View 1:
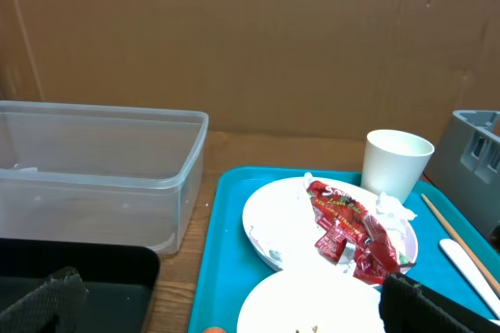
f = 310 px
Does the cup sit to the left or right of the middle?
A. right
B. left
A
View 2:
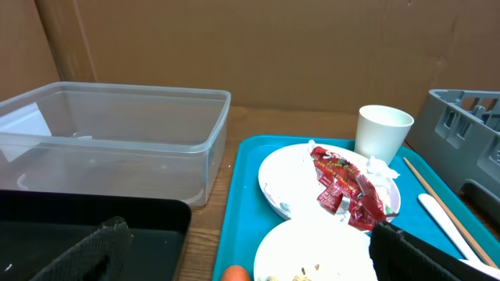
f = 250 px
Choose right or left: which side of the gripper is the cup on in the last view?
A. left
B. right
B
